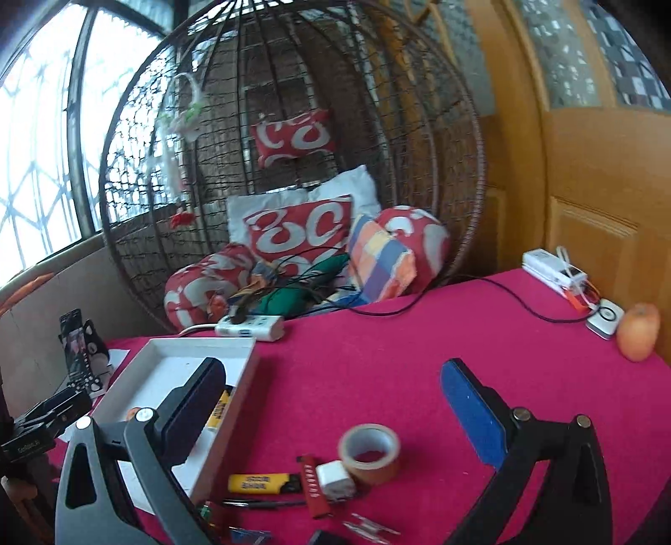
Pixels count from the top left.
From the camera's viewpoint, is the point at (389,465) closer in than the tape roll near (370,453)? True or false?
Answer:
True
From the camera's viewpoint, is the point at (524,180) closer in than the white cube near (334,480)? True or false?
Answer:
False
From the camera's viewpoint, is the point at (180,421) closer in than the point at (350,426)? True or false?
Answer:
True
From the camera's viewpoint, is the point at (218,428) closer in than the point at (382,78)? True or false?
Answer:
True
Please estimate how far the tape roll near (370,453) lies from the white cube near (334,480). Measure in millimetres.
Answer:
53
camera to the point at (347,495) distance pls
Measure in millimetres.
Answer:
173
